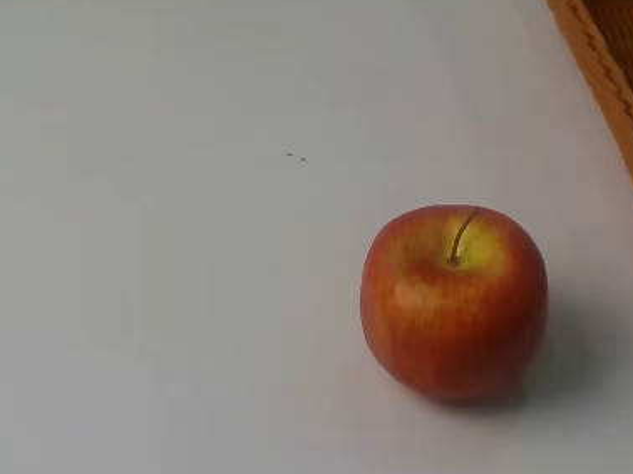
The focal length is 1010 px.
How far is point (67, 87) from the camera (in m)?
0.592
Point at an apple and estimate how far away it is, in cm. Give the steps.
Location: (454, 290)
Edge pixels: (453, 205), (453, 399)
Size in pixels = 399 − 205 = 194 px
Actual size ≈ 8.2 cm
Depth = focal length × actual size ÷ size in pixels = 1010 × 8.2 ÷ 194 = 42.7 cm
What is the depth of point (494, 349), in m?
0.401
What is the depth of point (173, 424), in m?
0.443
